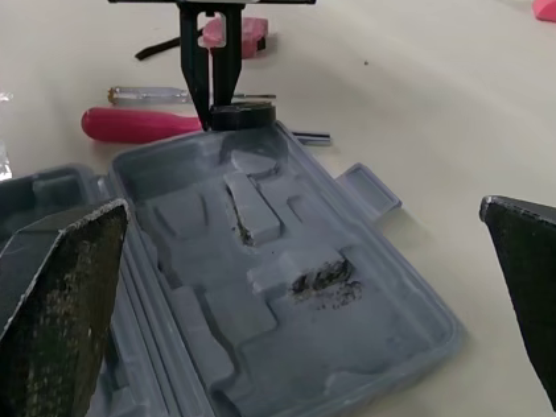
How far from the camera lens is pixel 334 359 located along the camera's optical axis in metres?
0.236

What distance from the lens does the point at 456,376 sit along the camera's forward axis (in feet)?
0.774

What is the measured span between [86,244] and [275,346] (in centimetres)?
17.1

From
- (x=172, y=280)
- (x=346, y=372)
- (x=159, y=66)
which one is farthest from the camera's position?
(x=159, y=66)

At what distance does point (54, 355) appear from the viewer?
0.067 meters

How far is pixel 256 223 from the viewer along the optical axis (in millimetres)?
287

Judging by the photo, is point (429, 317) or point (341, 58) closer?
point (429, 317)

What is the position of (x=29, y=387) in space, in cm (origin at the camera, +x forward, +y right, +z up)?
(6.1, -2.9, -2.1)

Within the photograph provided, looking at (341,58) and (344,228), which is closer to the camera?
(344,228)

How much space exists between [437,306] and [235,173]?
14.0 cm

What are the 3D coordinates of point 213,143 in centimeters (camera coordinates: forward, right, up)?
(33.3, -4.2, 4.2)

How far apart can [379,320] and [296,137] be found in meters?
0.151

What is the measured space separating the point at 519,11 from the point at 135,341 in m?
0.522

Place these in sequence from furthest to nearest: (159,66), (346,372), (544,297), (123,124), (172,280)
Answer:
1. (159,66)
2. (123,124)
3. (172,280)
4. (346,372)
5. (544,297)

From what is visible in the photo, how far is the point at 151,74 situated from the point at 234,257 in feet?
0.751

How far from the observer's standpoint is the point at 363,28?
0.510 metres

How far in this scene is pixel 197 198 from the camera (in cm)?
30.6

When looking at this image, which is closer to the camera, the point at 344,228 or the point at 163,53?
the point at 344,228

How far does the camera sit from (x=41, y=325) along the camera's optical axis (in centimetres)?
6.4

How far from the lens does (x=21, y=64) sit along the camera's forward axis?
1.488 feet

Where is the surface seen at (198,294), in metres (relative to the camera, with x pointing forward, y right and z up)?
(0.256, -0.039, -0.042)

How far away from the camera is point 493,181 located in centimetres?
34.0

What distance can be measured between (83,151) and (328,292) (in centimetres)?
20.2
